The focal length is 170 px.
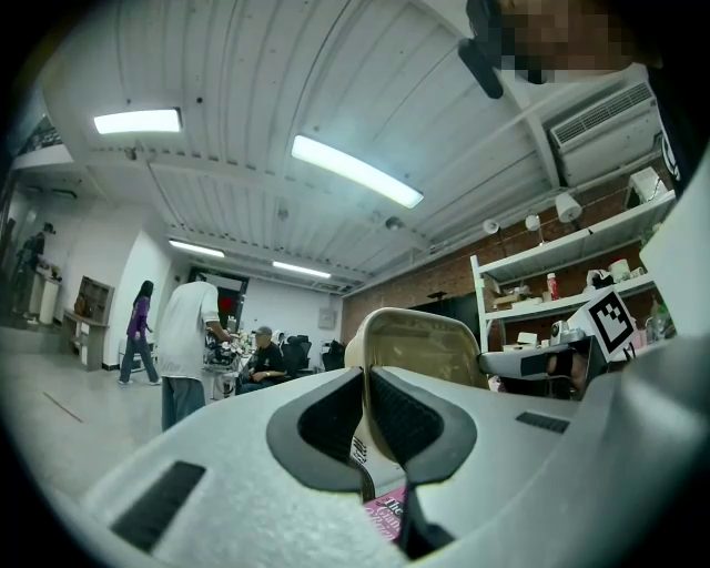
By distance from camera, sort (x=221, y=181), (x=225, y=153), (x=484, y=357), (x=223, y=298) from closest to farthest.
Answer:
(x=484, y=357) < (x=225, y=153) < (x=221, y=181) < (x=223, y=298)

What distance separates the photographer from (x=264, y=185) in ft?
5.018

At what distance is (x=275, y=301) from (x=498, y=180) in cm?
522.0

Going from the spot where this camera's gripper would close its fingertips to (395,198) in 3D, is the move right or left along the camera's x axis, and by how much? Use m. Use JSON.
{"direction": "right", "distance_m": 0.315}

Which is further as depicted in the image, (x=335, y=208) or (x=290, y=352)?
(x=290, y=352)

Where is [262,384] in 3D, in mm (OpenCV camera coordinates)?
(-1147, 1162, 1616)

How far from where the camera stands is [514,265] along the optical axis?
3.767 ft

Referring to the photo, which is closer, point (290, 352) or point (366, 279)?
point (290, 352)

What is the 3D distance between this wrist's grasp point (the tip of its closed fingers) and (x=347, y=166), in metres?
1.456

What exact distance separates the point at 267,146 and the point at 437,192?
1.941m

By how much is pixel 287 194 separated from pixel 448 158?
1.738 m

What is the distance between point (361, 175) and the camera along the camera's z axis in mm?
1253

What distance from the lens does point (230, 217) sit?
2290 millimetres

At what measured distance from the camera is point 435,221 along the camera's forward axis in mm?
2288

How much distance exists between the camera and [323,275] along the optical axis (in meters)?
3.490

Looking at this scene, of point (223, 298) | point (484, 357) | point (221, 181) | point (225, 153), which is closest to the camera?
point (484, 357)

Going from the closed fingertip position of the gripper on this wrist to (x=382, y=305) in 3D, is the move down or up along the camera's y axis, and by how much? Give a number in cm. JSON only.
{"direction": "down", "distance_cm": 40.9}

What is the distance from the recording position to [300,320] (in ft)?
15.115

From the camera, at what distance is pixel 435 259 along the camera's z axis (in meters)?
2.599

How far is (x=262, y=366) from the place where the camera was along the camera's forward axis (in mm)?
1740

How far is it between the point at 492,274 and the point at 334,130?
199.4 cm

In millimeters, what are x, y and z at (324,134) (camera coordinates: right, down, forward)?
(-334, -1361, 1208)

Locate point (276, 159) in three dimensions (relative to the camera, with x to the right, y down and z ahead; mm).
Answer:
(-892, -1325, 1421)

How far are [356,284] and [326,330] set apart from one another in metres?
1.650

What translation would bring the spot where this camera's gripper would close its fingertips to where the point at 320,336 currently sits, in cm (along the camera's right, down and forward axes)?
(-122.4, 149.3, 464.8)

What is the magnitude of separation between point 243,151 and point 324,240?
6.200ft

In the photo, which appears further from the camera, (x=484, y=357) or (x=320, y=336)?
(x=320, y=336)
